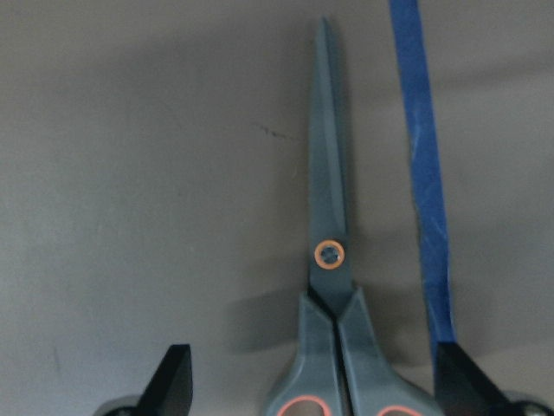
<question>What's the camera's distance to the point at (124, 21)?</question>
<answer>144 millimeters.</answer>
<question>At what distance from the camera does the point at (530, 95) appear?</question>
<answer>144 millimeters.</answer>
<question>Tell me the distance from the viewpoint to the point at (194, 251).</question>
<answer>157 millimeters.</answer>
